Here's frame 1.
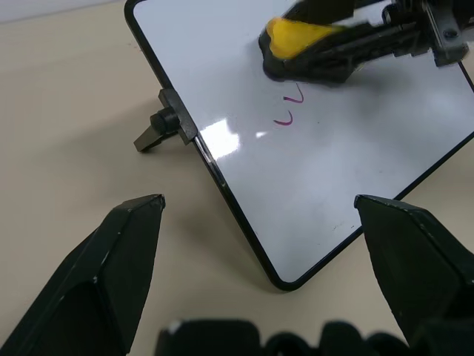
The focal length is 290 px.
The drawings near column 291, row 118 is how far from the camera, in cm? 19.4
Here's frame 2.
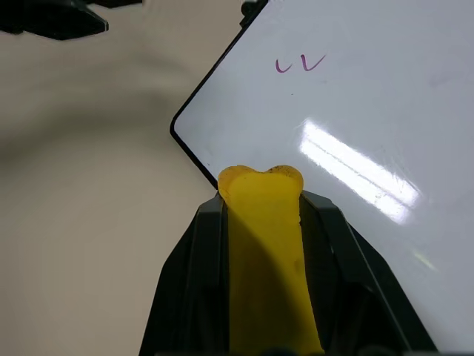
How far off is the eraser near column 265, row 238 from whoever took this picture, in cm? 9.1
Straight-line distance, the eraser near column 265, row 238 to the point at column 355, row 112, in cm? 11.0
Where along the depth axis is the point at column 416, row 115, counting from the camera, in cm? 14.7
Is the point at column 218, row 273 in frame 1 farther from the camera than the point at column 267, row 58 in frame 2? No.
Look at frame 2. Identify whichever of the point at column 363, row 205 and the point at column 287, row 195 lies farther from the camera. point at column 363, row 205
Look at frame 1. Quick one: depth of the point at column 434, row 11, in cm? 15.9
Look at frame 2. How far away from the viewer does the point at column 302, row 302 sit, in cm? 8.4
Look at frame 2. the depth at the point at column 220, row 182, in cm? 10.1
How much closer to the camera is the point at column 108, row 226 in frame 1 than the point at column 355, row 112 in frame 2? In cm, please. 9.3
